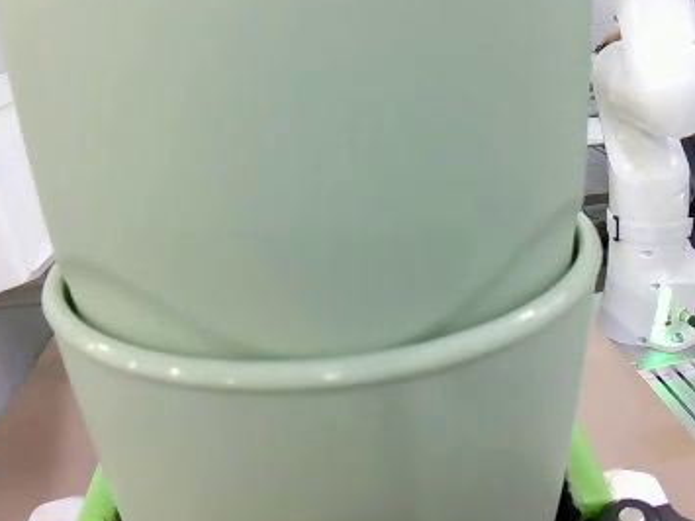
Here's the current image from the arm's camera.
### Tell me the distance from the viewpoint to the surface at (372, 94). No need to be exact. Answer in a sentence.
It's about 6 cm away.

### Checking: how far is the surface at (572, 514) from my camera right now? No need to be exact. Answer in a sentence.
Its depth is about 11 cm.

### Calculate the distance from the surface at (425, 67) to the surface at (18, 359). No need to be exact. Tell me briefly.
Around 278 cm, point to point.

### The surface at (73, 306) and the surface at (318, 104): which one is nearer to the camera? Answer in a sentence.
The closer one is the surface at (318, 104).

